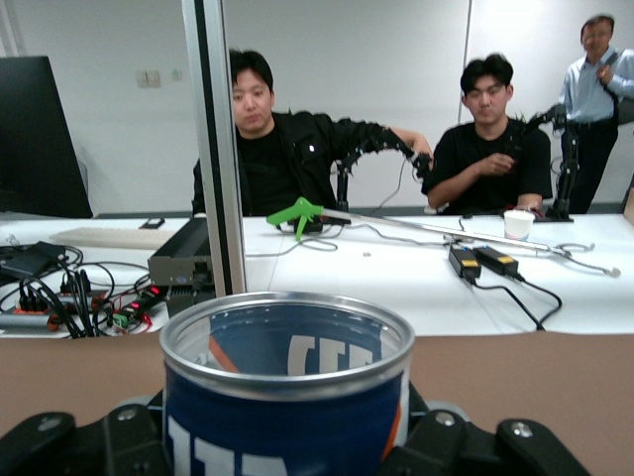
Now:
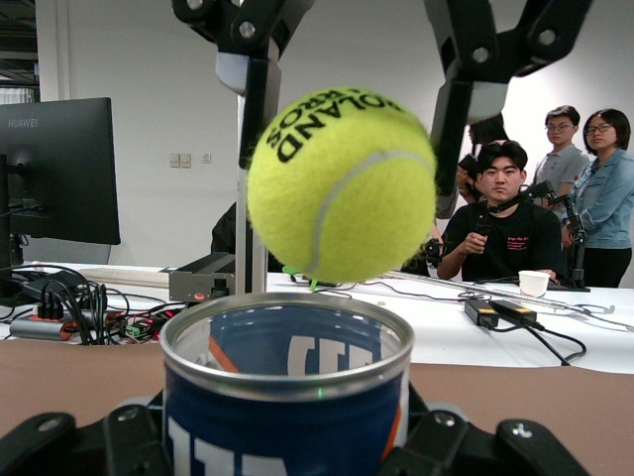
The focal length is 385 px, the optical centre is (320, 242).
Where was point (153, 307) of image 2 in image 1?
[138, 279]
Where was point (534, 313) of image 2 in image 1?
[516, 263]
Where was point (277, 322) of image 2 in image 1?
moved
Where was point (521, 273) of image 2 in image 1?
[506, 214]
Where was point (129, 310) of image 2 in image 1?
[114, 287]
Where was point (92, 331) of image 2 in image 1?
[79, 321]
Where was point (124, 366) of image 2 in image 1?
[115, 364]
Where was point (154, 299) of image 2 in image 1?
[138, 267]
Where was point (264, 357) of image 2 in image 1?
moved
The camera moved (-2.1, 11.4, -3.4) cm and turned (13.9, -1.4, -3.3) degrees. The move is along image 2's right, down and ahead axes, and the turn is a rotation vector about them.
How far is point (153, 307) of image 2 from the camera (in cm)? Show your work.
Match in image 1: (138, 279)
Lens distortion: small
Without the rotation = (138, 279) rotated by (-13.9, 1.4, 3.3) degrees = (136, 365)
Shift in y = 365 - 307 = 58 px
Pixels from centre = 365 - 242 = 123 px
Depth = (focal length × move down - pixels from centre × move ahead) / shift = (385 × 11.4 - 123 × (-3.4)) / 58 = (4389 - (-418.2)) / 58 = 4807.2 / 58 = 82.9 cm
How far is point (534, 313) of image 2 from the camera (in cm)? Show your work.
Match in image 1: (516, 263)
Lens distortion: small
Without the rotation = (516, 263) rotated by (-13.9, 1.4, 3.3) degrees = (533, 373)
Shift in y = 373 - 313 = 60 px
Pixels from centre = 373 - 242 = 131 px
Depth = (focal length × move down - pixels from centre × move ahead) / shift = (385 × 11.4 - 131 × (-3.4)) / 60 = (4389 - (-445.4)) / 60 = 4834.4 / 60 = 80.6 cm
